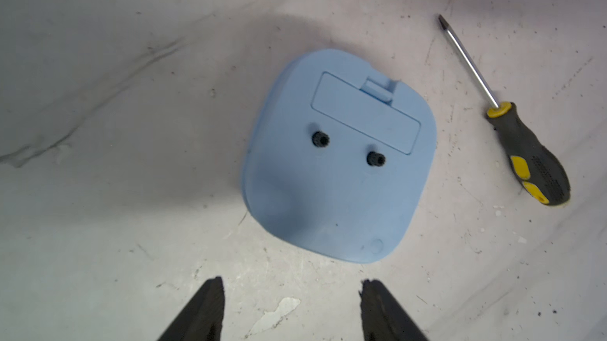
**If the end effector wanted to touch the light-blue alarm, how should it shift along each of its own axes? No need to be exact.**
20 mm right; 21 mm up; 43 mm forward.

